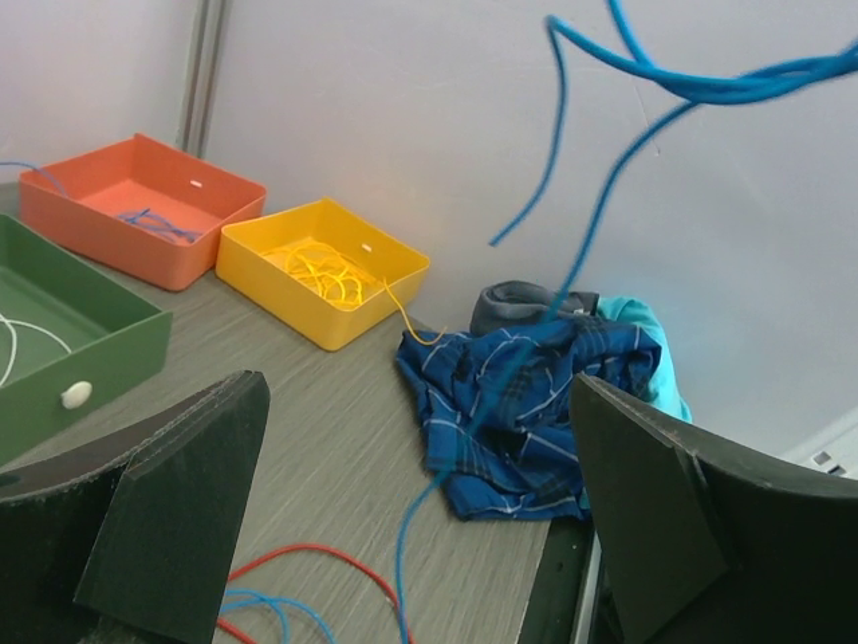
1. The green tray at column 117, row 315 — depth in cm?
45.9 cm
2. Which way, and how far, should the hand shift sideways to be centered on the green tray at column 117, row 315 in cm?
left: 27.0 cm
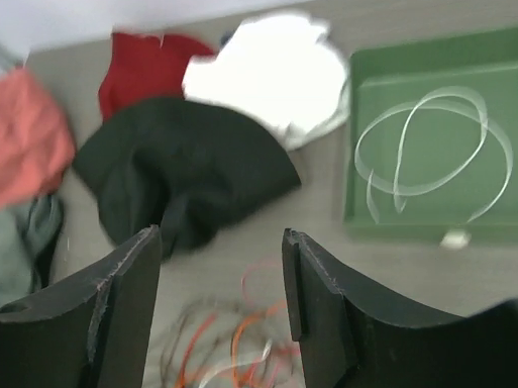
3. The green tray at column 499, row 66 — depth in cm?
40.3 cm
4. Which way, and how far, should the hand shift sideways to be centered on the green tray at column 499, row 66 in cm?
right: 27.8 cm
